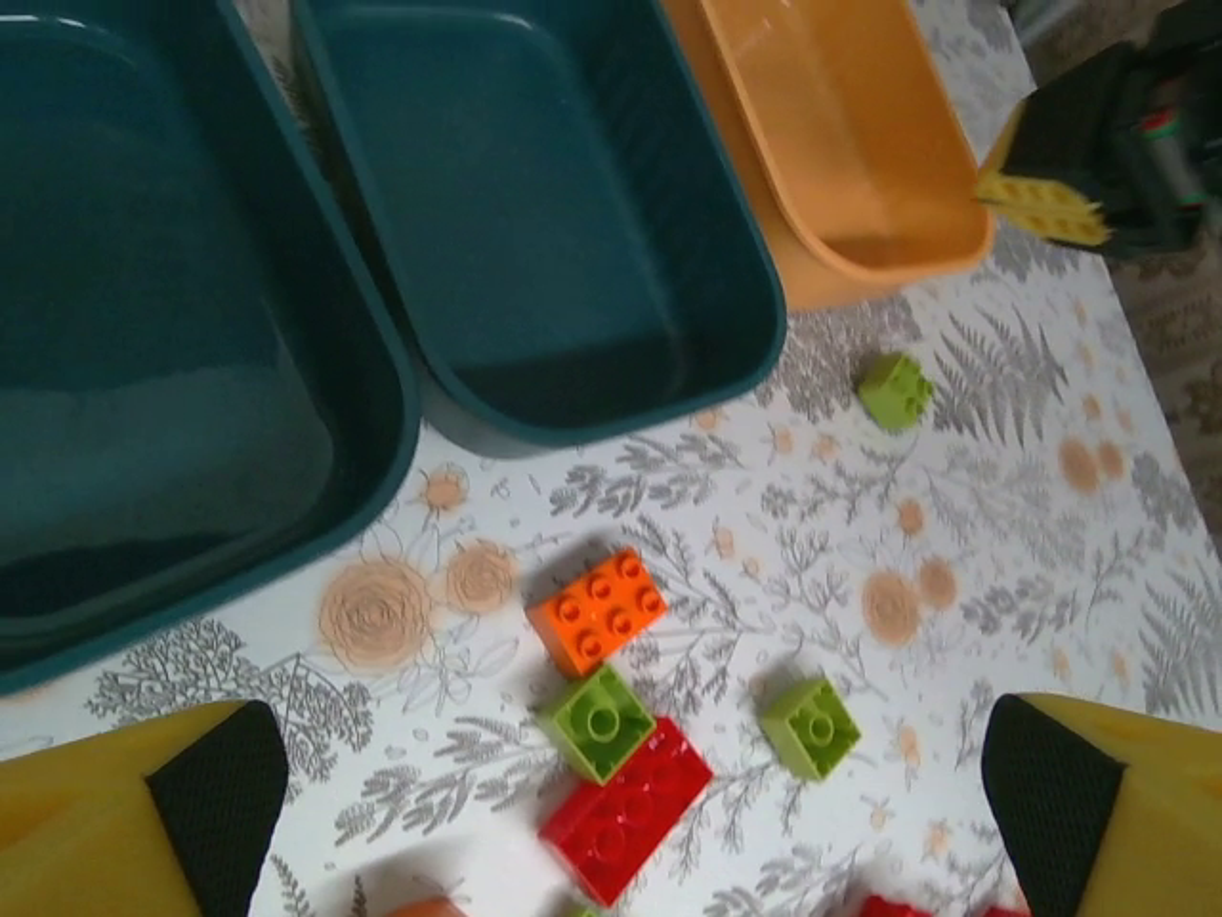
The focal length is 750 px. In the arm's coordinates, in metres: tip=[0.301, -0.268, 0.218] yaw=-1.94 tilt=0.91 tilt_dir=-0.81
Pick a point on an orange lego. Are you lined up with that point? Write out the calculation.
Orange lego: pixel (613, 602)
Where the gripper would land if it went straight down: (359, 729)
Error right in the image ≈ 0.090 m
Error up in the image ≈ 0.048 m
Image right, in the arm's axes = (cos(yaw), sin(yaw)) = (cos(-1.94), sin(-1.94)) = (-0.361, -0.933)
Image up, in the arm's axes = (-sin(yaw), cos(yaw)) = (0.933, -0.361)
Move = error right * image right + error up * image up = 0.090 * (-0.361, -0.933) + 0.048 * (0.933, -0.361) = (0.012, -0.101) m
Target = tip + move = (0.301, -0.268) + (0.012, -0.101) = (0.313, -0.369) m
Distance to move = sqrt(0.012^2 + (-0.101)^2) = 0.102 m
Lined up (within 0.02 m)? 0.102 >= 0.02, so no
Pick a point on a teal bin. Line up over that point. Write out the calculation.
Teal bin: pixel (531, 176)
Where the gripper would land if it went straight down: (359, 729)
Error right in the image ≈ 0.051 m
Error up in the image ≈ 0.249 m
Image right, in the arm's axes = (cos(yaw), sin(yaw)) = (cos(-1.94), sin(-1.94)) = (-0.361, -0.933)
Image up, in the arm's axes = (-sin(yaw), cos(yaw)) = (0.933, -0.361)
Move = error right * image right + error up * image up = 0.051 * (-0.361, -0.933) + 0.249 * (0.933, -0.361) = (0.214, -0.137) m
Target = tip + move = (0.301, -0.268) + (0.214, -0.137) = (0.515, -0.405) m
Distance to move = sqrt(0.214^2 + (-0.137)^2) = 0.254 m
Lined up before the move (within 0.02 m)? 0.254 >= 0.02, so no
